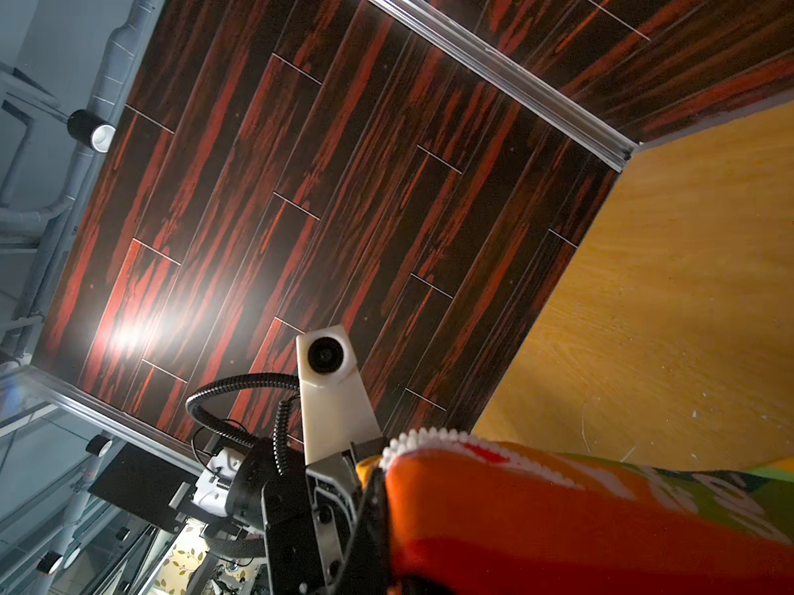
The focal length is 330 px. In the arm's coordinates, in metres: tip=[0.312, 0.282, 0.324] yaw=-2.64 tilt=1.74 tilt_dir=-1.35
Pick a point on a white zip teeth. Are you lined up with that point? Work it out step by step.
White zip teeth: pixel (422, 439)
Spot straight below the gripper: below the picture
Gap right in the picture ~ 0.014 m
Gap up in the picture ~ 0.005 m
Picture right, in the arm's axes = (cos(yaw), sin(yaw)) = (cos(-2.64), sin(-2.64)) = (-0.877, -0.481)
Picture up, in the arm's axes = (-sin(yaw), cos(yaw)) = (0.481, -0.877)
Move = gap right * picture right + gap up * picture up = 0.014 * (-0.877, -0.481) + 0.005 * (0.481, -0.877) = (-0.010, -0.011) m
Target = tip + move = (0.312, 0.282) + (-0.010, -0.011) = (0.302, 0.271) m
Length of the move = sqrt((-0.010)**2 + (-0.011)**2) = 0.015 m
Lined up (within 0.02 m)? 0.015 < 0.02, so yes
